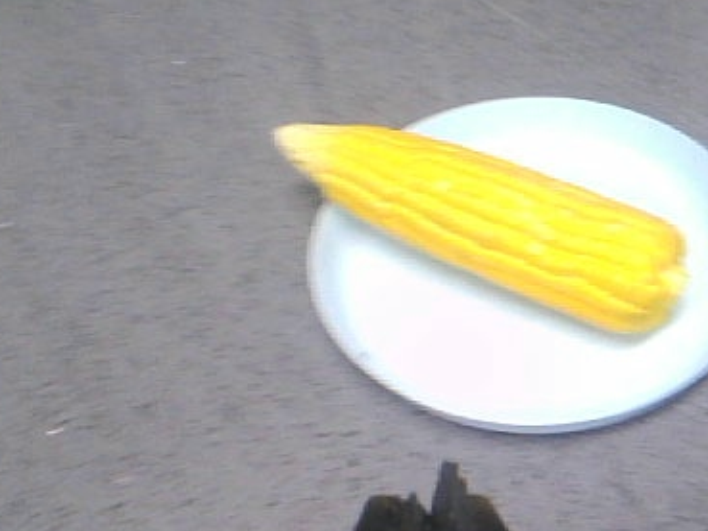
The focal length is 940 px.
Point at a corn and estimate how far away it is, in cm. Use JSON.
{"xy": [553, 240], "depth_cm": 35.0}
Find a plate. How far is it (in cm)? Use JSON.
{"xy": [455, 344], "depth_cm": 37.8}
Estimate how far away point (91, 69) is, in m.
0.532
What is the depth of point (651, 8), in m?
0.516
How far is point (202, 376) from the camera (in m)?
0.387
